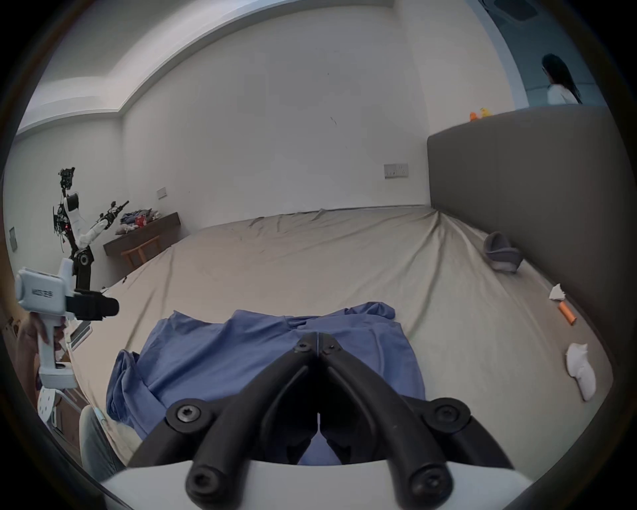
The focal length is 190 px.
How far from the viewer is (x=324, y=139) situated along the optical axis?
1.139m

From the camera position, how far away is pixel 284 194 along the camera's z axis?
4.408ft

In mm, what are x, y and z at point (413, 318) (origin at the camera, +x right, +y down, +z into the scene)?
(183, 121, 321)

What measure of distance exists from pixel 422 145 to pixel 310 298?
1.281m

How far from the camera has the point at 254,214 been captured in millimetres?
1441

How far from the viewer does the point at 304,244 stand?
770mm

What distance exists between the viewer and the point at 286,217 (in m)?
1.281

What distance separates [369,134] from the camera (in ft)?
3.533

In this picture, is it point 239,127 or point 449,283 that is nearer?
point 449,283

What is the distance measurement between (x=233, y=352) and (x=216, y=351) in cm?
3.4

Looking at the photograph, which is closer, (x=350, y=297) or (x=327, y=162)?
(x=350, y=297)

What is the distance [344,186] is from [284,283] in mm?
969

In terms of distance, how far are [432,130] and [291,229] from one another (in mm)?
1167

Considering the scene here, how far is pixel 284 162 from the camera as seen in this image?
4.073 ft

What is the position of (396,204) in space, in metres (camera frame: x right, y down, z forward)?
(0.560, -0.367, 1.252)

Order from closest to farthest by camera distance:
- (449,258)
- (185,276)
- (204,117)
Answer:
1. (449,258)
2. (185,276)
3. (204,117)

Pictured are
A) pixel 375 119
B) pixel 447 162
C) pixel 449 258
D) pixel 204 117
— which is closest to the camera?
pixel 449 258

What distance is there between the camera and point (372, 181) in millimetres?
1216

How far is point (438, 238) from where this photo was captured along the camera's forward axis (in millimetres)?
621

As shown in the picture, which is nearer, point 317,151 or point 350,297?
point 350,297

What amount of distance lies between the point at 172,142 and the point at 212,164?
2.021ft

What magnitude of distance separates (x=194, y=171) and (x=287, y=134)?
914 mm

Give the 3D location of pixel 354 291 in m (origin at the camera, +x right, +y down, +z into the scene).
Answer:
(0.086, 0.086, 0.435)
